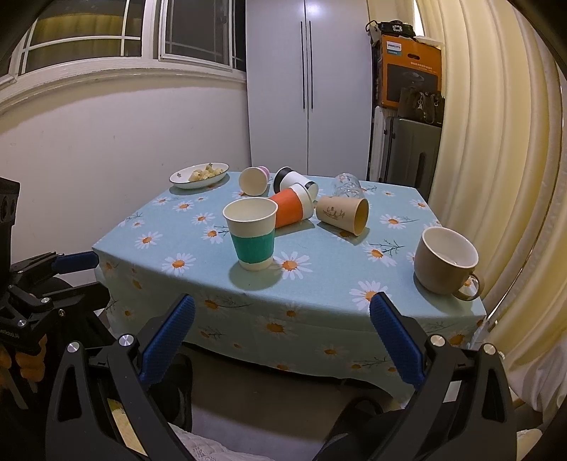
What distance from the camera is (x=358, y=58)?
115.9cm

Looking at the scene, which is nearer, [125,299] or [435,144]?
[125,299]

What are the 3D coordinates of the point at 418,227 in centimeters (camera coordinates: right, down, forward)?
(30.5, -1.9, 41.3)

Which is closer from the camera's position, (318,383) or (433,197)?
(318,383)

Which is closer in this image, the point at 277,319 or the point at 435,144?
the point at 277,319

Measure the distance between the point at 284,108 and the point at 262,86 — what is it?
27.0 cm

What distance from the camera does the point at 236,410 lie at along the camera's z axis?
44.6 cm

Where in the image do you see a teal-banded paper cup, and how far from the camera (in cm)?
(252, 234), 28.2 cm

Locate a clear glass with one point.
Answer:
[348, 185]

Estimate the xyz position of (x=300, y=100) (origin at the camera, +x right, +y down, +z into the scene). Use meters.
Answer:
(0.156, -1.068, 1.477)

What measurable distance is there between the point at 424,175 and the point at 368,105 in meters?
0.724

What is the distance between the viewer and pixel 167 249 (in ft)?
1.223

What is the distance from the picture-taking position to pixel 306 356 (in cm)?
34.1

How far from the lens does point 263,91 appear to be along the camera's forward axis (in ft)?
4.898

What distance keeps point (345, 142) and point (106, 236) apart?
167.7cm

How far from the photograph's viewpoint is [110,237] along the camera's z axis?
0.416 meters

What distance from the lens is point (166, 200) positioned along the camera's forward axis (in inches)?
22.63

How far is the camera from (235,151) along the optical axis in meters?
1.618

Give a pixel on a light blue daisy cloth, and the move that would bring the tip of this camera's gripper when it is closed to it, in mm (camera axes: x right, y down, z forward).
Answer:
[337,284], offset (78, 31, 165)

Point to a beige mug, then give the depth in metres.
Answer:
(443, 261), 0.219 metres

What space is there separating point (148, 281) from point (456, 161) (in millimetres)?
1428
